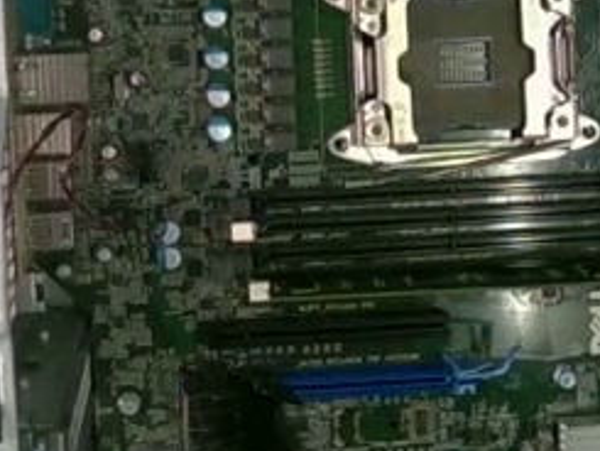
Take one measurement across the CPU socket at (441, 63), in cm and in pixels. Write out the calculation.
Actual size ≈ 8.2 cm
Edges: (354, 68), (574, 57)
Size in pixels = sqrt((574 - 354)^2 + (68 - 57)^2) = 220 px
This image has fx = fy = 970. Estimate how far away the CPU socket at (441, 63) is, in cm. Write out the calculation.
Depth = focal length * actual size / size in pixels = 970 * 8.2 / 220 = 36.2 cm
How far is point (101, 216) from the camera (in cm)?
35.3
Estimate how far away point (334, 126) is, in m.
0.36
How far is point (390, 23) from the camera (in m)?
0.35
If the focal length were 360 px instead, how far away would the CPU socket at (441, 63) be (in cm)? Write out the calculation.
Depth = focal length * actual size / size in pixels = 360 * 8.2 / 220 = 13.4 cm
